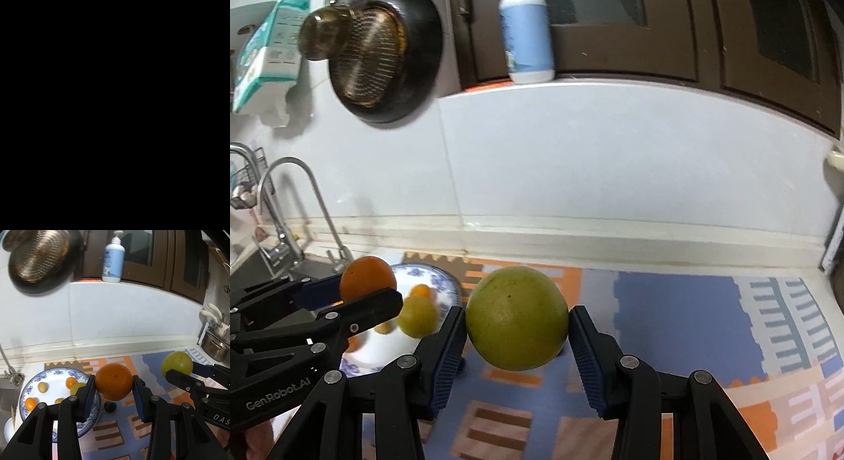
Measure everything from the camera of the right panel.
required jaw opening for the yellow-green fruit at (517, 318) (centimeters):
4.4
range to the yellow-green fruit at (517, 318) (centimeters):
9.7
